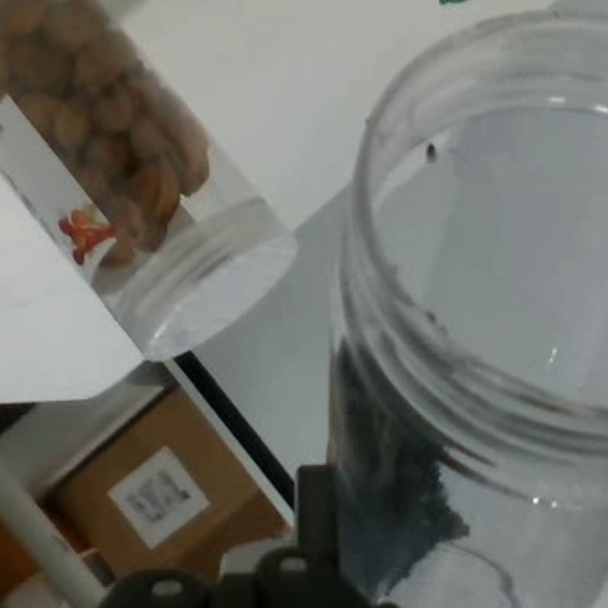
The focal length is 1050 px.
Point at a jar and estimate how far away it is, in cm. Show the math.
Position in the image: (147, 208)
Endpoints: (34, 215), (179, 98)
Span in the image = sqrt((179 - 34)^2 + (215 - 98)^2) = 186 px
True span: about 6.2 cm
Distance from the camera = focal length * true span / span in the image = 1050 * 6.2 / 186 = 35.0 cm
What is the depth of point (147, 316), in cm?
33.3
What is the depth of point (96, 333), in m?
0.699
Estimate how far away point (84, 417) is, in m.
1.265
